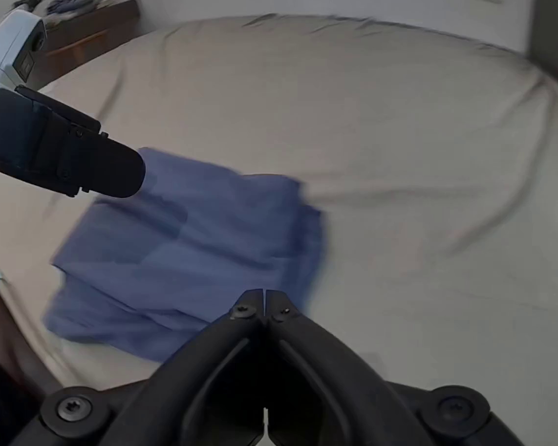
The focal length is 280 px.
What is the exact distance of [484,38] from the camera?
0.846 m

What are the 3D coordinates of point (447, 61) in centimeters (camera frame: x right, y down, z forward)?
(48.3, -42.6, 59.0)

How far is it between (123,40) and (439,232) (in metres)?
2.114

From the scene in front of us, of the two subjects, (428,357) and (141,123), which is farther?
(141,123)

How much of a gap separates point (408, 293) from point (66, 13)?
6.435ft

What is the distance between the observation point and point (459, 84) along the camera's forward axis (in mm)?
484

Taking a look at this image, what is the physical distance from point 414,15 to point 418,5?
0.183 feet

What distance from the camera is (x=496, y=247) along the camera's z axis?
0.229m

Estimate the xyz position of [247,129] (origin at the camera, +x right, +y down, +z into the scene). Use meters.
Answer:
(-0.045, -0.135, 0.386)

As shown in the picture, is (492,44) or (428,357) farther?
(492,44)

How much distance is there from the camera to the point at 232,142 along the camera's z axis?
1.203ft

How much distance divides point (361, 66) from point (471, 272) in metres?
0.519

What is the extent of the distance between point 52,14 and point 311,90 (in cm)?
182.3

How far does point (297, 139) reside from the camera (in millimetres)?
362

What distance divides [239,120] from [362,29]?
0.782m

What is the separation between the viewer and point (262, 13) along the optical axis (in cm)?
115.2

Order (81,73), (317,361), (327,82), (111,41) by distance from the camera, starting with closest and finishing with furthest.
(317,361), (327,82), (81,73), (111,41)

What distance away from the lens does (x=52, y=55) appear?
111.6cm

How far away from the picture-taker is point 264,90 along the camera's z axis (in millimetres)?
477

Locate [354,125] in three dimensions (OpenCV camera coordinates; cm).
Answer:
(11.3, -14.0, 38.0)

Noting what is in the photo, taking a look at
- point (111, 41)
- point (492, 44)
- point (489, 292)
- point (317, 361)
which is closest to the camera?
point (317, 361)

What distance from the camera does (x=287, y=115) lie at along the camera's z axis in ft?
1.340
